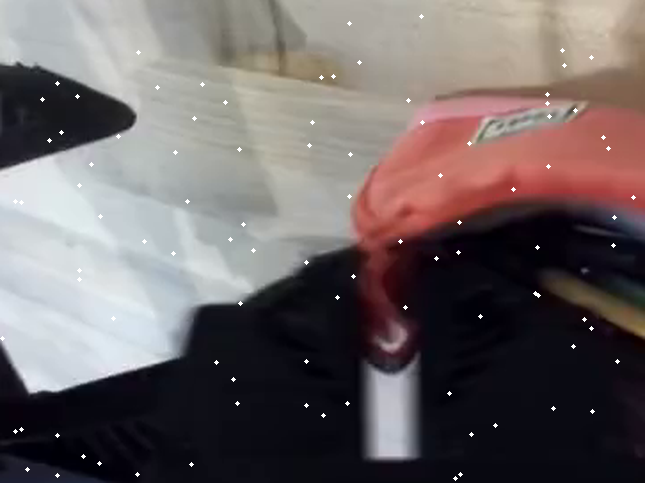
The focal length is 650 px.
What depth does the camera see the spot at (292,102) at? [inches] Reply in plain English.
Roughly 12.1 inches from the viewpoint.
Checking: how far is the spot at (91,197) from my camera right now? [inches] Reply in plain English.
It's 17.3 inches away.
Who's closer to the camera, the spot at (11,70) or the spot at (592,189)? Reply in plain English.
The spot at (592,189) sits closer.
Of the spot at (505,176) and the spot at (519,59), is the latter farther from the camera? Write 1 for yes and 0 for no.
1
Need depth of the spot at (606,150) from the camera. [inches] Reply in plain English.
That's 7.4 inches.
